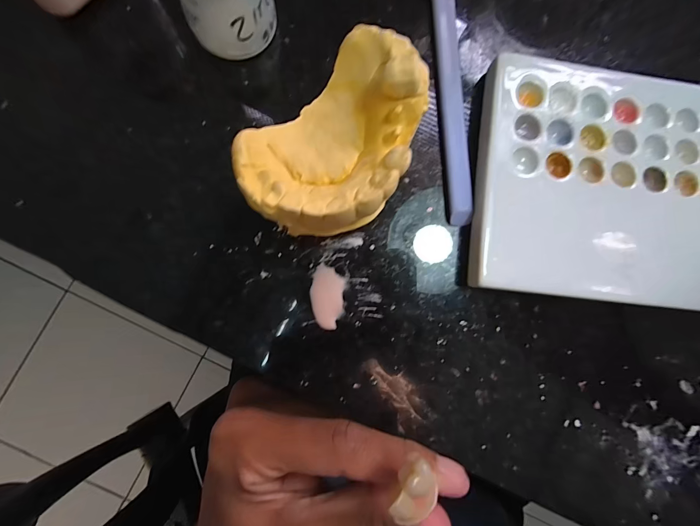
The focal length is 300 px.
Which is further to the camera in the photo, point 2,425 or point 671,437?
point 2,425

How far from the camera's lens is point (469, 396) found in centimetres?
12.2

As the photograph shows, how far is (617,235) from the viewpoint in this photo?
12.0 centimetres

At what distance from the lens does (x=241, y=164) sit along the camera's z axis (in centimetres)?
9.2

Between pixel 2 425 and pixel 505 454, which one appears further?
pixel 2 425

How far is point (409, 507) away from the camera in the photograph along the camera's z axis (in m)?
0.090

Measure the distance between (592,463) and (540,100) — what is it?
14.8 cm

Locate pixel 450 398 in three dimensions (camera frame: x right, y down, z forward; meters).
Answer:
(0.040, 0.054, 0.121)

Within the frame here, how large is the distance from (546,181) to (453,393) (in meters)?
0.092

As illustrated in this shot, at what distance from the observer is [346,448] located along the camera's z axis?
10.8 cm

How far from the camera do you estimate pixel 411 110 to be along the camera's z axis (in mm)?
101

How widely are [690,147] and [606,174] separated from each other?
1.57 inches

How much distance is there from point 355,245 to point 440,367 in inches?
2.33

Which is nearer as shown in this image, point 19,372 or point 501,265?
point 501,265

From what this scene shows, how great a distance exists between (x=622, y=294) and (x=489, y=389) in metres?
0.063

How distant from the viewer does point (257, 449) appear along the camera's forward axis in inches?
4.39

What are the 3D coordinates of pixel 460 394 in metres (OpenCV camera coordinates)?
(0.044, 0.052, 0.121)

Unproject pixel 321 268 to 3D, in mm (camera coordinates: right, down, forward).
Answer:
(-11, 2, 120)

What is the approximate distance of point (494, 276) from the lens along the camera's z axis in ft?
0.394

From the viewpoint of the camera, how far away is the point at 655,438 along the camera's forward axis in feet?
0.413

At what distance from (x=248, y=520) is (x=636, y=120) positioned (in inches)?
8.73
